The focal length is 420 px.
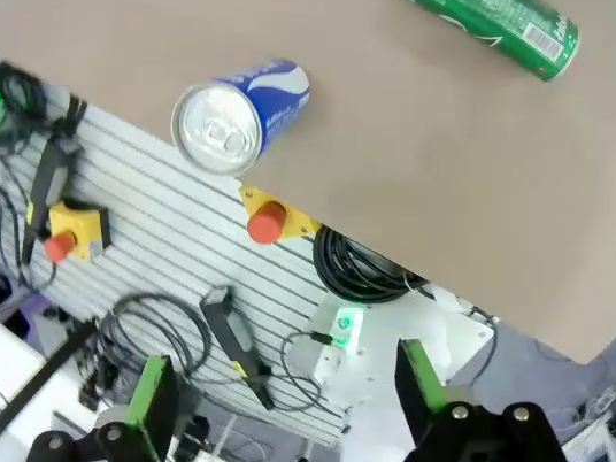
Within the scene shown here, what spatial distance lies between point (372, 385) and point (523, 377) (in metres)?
1.413

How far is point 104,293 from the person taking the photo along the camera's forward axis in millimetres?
682

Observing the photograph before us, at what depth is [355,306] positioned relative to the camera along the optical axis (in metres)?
0.550

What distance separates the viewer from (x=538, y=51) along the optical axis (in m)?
0.228

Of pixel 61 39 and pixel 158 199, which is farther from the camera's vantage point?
pixel 158 199

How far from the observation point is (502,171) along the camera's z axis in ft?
1.051

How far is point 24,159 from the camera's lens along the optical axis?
55.4 centimetres

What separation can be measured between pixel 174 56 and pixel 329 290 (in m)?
0.335

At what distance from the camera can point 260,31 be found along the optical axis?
0.304m

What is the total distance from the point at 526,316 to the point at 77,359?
78.0 centimetres

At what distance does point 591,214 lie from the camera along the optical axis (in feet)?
1.044

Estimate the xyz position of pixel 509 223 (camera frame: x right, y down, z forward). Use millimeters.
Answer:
(179, -6, 340)

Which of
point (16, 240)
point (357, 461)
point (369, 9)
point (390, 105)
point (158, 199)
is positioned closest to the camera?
point (369, 9)

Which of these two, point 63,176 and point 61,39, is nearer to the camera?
point 61,39

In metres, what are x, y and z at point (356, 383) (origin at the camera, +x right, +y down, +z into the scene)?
(0.059, 0.179, 0.467)

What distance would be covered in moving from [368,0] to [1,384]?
1.075 m

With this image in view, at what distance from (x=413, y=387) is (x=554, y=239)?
279 millimetres

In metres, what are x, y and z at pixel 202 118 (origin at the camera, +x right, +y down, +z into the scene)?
(-0.056, -0.060, 0.211)

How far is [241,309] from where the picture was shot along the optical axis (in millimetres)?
625

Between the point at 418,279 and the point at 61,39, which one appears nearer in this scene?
the point at 61,39

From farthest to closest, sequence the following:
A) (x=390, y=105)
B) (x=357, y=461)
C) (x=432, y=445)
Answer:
(x=357, y=461) > (x=390, y=105) > (x=432, y=445)

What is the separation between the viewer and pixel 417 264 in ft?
1.244

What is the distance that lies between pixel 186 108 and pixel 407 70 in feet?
0.580
